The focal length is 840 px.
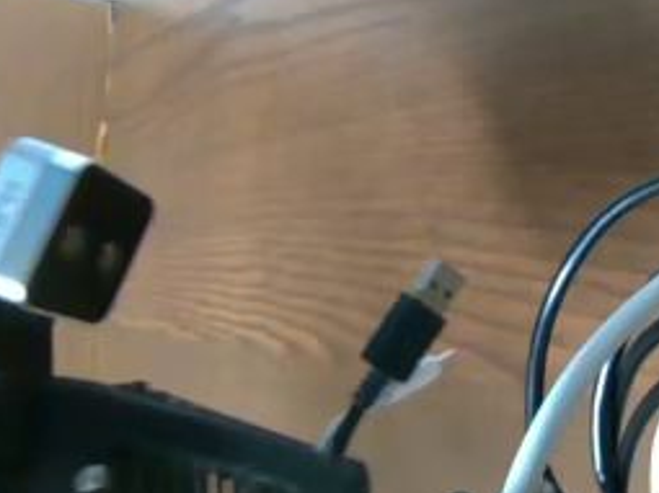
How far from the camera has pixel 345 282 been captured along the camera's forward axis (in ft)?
1.645

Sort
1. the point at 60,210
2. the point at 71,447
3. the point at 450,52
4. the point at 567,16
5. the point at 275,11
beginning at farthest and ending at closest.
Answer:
the point at 275,11
the point at 450,52
the point at 567,16
the point at 60,210
the point at 71,447

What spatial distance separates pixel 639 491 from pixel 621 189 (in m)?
0.117

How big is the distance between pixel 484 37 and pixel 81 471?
10.98 inches

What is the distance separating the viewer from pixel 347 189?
0.505 metres

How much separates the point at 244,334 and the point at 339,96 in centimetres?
19.4

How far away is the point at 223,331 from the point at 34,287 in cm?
42.5

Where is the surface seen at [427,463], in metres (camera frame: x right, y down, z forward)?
(0.050, 0.109, 0.418)

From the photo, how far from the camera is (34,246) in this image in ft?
0.750

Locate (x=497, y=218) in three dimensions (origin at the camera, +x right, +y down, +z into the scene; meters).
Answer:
(0.078, -0.013, 0.384)

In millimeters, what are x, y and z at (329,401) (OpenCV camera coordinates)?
(2, 93, 508)

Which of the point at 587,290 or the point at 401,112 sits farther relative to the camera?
the point at 401,112

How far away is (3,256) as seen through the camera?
22.9 cm

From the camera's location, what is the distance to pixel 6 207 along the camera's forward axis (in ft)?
0.766

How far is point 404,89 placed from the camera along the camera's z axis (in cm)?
45.9

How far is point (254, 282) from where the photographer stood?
2.001ft

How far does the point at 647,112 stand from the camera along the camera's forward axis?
0.310 meters

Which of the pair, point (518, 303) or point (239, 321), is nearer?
point (518, 303)

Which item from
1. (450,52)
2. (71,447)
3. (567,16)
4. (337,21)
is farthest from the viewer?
(337,21)

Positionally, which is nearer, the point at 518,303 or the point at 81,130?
the point at 518,303

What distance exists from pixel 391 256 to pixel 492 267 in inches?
3.33

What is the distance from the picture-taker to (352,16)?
1.680 feet

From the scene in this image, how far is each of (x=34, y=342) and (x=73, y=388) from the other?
1.73 inches
